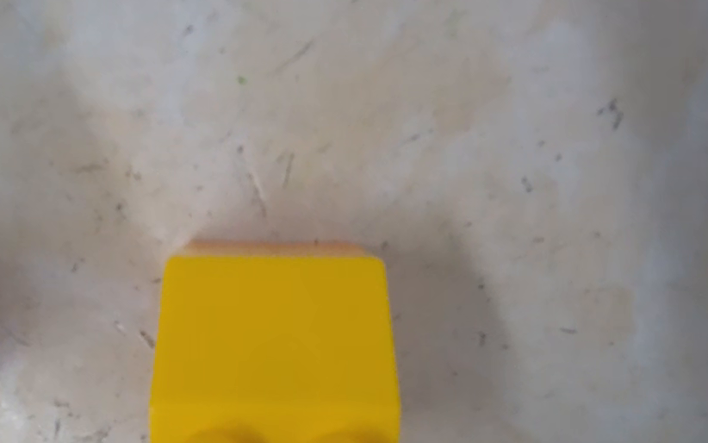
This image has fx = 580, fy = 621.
<question>farther from camera: the surface at (28,86) than the surface at (348,403)? (Y/N)</question>
<answer>Y.</answer>
<question>Need depth of the surface at (1,140) from the camera. Measure in centimetres.</question>
<answer>9.6 cm.</answer>
<question>30 cm: is the surface at (464,33) farther than that from the camera? (Y/N)</question>
<answer>N.</answer>
<question>Please report the distance between the lens and the surface at (687,133). Measure in centimetres.</question>
<answer>11.5 cm.</answer>
<question>Less than 8.9 cm between the lens and the surface at (649,337)? (Y/N)</question>
<answer>N.</answer>
<question>Quick check: how far is the surface at (464,33) from the surface at (348,403)? Measure in centimetres.</question>
<answer>6.4 cm.</answer>
